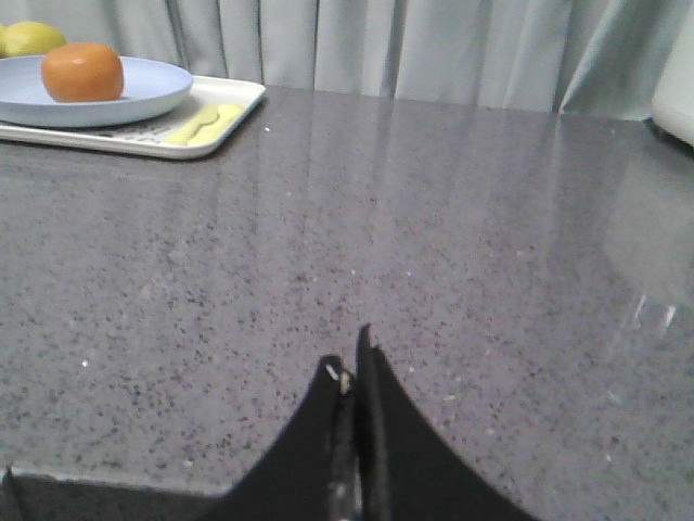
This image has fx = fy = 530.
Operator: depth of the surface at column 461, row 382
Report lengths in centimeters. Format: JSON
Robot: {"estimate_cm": 25.0}
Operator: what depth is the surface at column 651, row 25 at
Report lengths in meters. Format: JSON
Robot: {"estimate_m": 0.689}
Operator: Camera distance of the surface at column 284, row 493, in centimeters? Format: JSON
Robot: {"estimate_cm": 6.7}
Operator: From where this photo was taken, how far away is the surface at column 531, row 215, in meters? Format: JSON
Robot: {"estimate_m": 0.425}
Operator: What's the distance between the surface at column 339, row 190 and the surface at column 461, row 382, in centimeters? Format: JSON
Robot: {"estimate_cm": 22.4}
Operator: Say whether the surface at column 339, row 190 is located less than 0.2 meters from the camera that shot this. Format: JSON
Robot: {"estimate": false}
